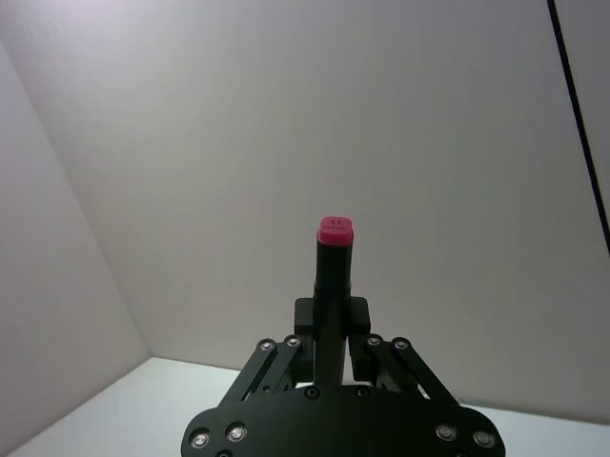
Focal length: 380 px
Is pixel (545, 204) out past 150 millimetres from the camera?
yes
Please give distance of pixel (356, 45) from pixel (166, 296). Use millimeters.
648 millimetres
What's the z-distance of pixel (491, 173) from the camera, in millimeters?
343 millimetres
Say whether pixel (74, 387) is located less than 600 millimetres from the camera that shot this.
no
